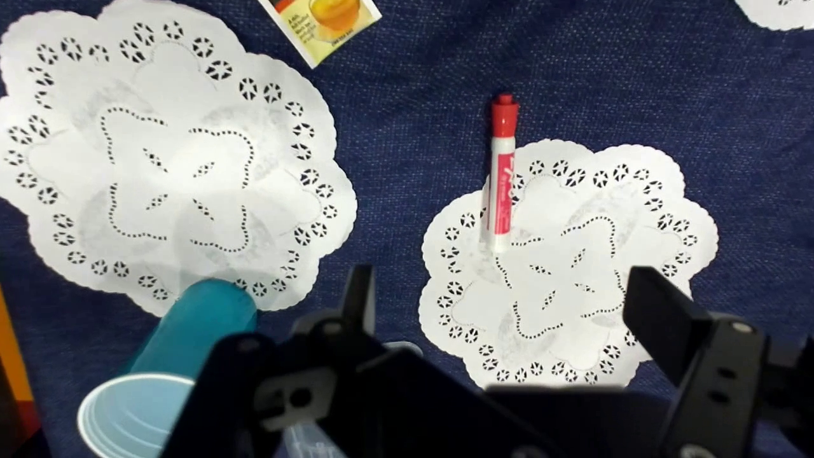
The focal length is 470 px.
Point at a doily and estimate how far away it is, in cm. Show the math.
Location: (521, 307)
Edge pixels: (425, 263), (708, 263)
Apparent span = 708 - 425 = 283 px
Real span ~ 23.8 cm
Depth = focal length * real span / apparent span = 470 * 23.8 / 283 = 39.5 cm
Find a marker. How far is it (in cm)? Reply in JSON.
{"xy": [504, 105], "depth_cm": 30.2}
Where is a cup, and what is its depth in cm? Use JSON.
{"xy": [131, 408], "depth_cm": 30.0}
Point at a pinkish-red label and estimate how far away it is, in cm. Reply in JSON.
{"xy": [507, 158], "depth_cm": 31.6}
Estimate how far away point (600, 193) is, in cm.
35.3
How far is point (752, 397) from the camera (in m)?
0.085
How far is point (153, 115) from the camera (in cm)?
30.2
